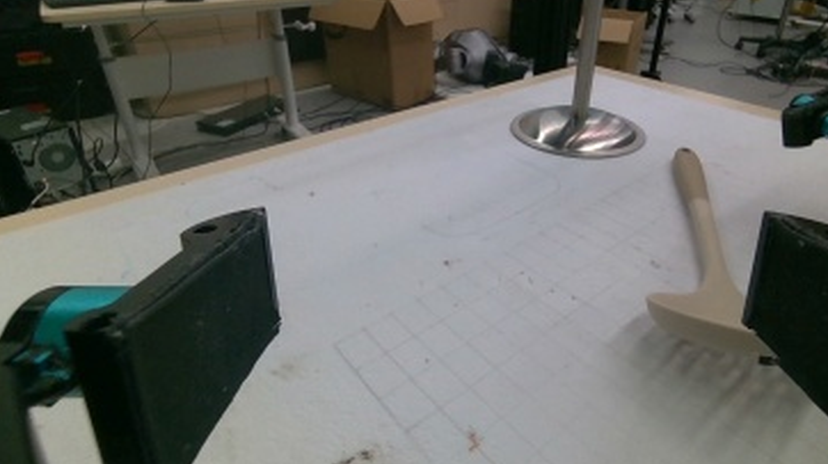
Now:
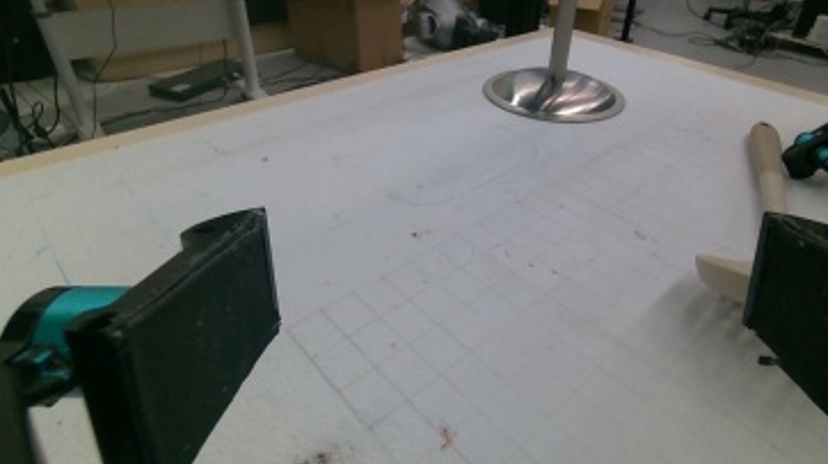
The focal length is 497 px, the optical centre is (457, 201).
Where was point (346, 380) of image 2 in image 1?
[386, 390]
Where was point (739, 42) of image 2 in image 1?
[772, 71]
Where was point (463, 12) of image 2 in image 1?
[493, 47]
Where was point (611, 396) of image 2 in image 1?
[623, 409]
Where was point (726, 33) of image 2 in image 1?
[758, 62]
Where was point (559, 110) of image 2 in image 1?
[582, 147]
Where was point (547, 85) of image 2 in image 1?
[571, 123]
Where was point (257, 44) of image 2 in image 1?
[297, 82]
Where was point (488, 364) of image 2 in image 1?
[511, 379]
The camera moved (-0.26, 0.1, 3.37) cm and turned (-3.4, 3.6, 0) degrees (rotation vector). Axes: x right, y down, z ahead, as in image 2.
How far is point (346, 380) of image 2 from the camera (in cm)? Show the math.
Match in image 1: (386, 390)
Lens distortion: small
With the camera's turn undone = (386, 390) rotated by (3.4, -3.6, 0) degrees = (356, 359)
Shift in y = 359 − 380 = -21 px
Pixels from centre = 359 − 201 = 158 px
Depth = (focal length × move down − pixels from centre × move ahead) / shift = (497 × 0.1 − 158 × 3.37) / (-21) = (49.7 − 532.46) / (-21) = -482.76 / (-21) = 23.0 cm
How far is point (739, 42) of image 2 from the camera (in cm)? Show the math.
Match in image 1: (772, 71)
Lens distortion: small
With the camera's turn undone = (772, 71) rotated by (3.4, -3.6, 0) degrees = (735, 44)
Shift in x = 735 − 739 = -4 px, too small to triangulate
Depth by eye ≈ 312.2 cm
